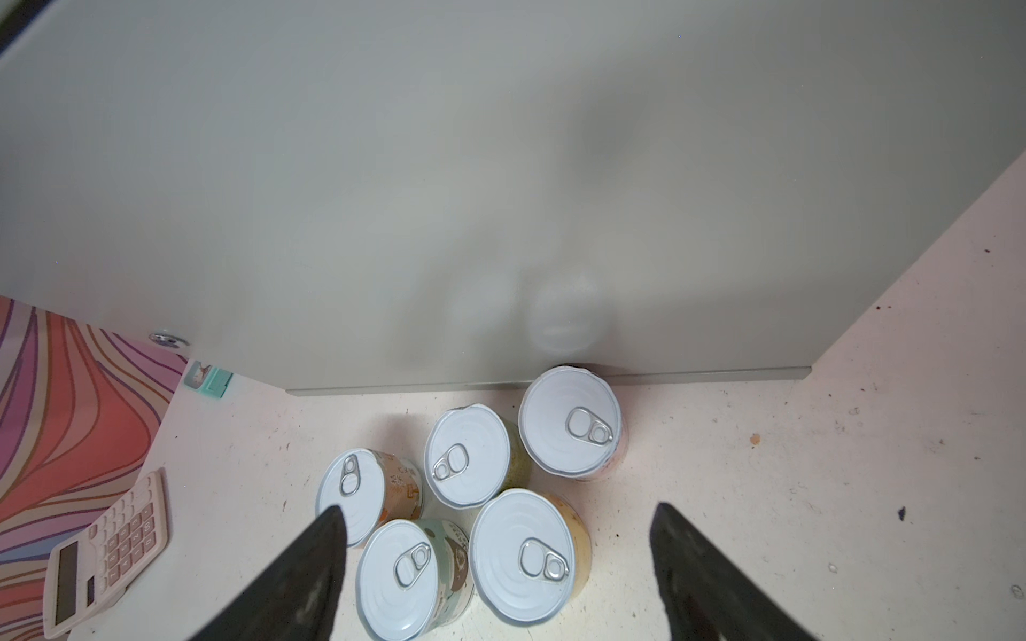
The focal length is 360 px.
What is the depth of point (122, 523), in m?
0.48
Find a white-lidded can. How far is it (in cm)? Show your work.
Location: (572, 419)
Endpoints: (521, 436), (621, 412)
Apparent size = sqrt((621 - 521)**2 + (436 - 412)**2) = 103 px
Physical size ~ 7.4 cm
Distance = focal length * physical size / apparent size = 360 * 7.4 / 103 = 25.9 cm
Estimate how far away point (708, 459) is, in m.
0.27
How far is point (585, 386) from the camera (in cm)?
26.6
